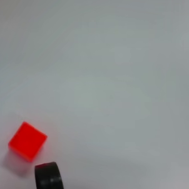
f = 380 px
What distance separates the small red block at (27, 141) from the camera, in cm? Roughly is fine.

I'd estimate 20 centimetres.

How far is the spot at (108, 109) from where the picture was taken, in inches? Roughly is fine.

It's 9 inches away.

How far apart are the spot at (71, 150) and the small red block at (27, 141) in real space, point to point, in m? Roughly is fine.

Roughly 0.03 metres.

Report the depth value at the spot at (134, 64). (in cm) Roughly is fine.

The depth is 24 centimetres.

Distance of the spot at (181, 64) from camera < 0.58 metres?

Yep.

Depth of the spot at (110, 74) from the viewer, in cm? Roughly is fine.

Around 24 centimetres.

